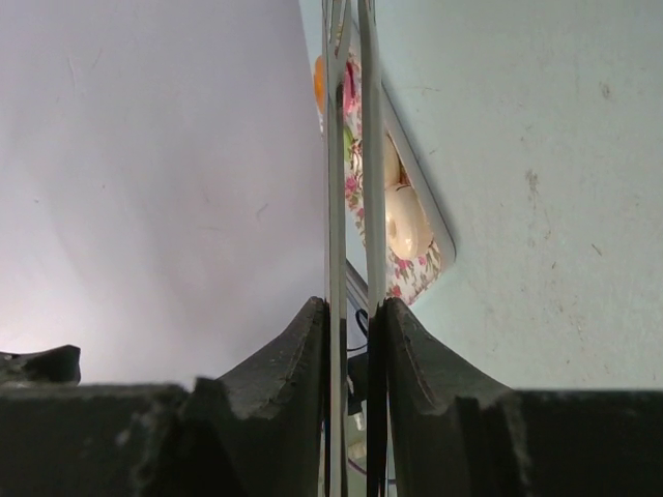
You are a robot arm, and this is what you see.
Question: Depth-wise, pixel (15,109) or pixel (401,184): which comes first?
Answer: Pixel (401,184), it seems.

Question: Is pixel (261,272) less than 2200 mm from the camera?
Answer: yes

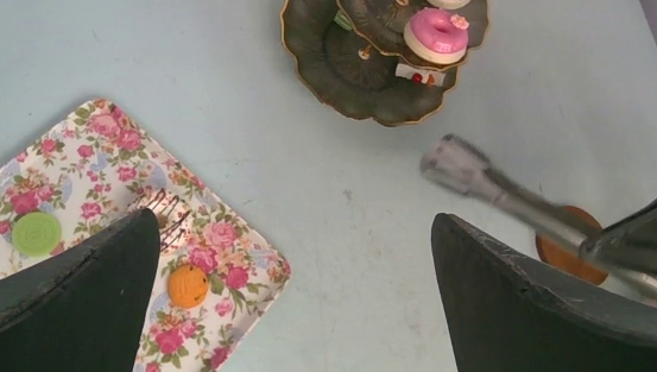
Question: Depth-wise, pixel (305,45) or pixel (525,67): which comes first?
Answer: Pixel (305,45), it seems.

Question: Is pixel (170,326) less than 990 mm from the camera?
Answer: yes

